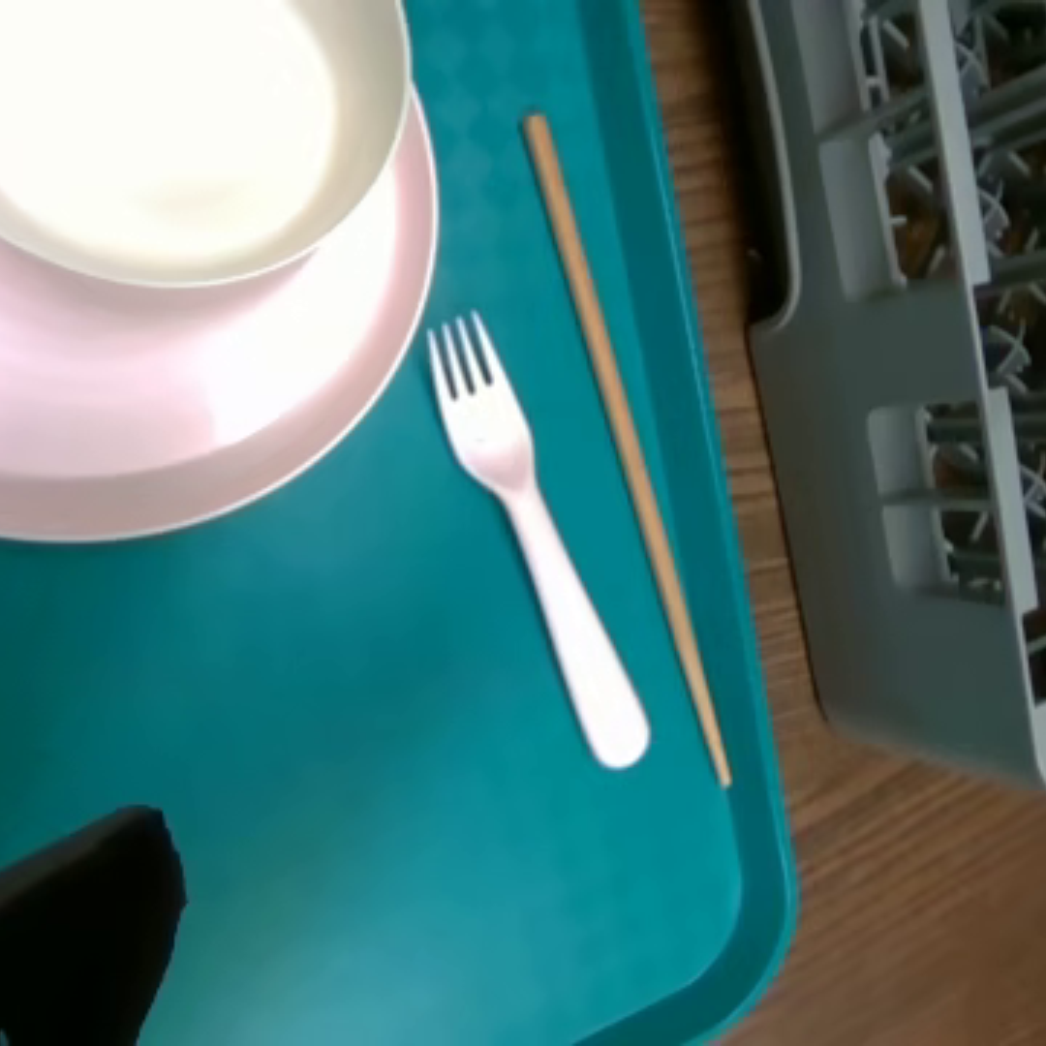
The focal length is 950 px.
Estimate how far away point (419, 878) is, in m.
0.305
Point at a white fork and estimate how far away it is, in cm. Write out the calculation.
Pixel: (489, 431)
Edges: (443, 325), (630, 763)
Size in the image = sqrt((630 - 443)^2 + (763 - 325)^2) = 476 px
True size: about 15.9 cm
Depth = focal length * true size / size in the image = 950 * 15.9 / 476 = 31.7 cm
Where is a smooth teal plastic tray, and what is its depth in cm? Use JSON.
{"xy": [268, 672], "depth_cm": 28.1}
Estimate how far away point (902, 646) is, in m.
0.319
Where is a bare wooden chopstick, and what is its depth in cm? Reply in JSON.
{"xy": [541, 140], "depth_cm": 30.1}
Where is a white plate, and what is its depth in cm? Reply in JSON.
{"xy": [30, 402], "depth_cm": 24.8}
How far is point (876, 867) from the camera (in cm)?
39.1
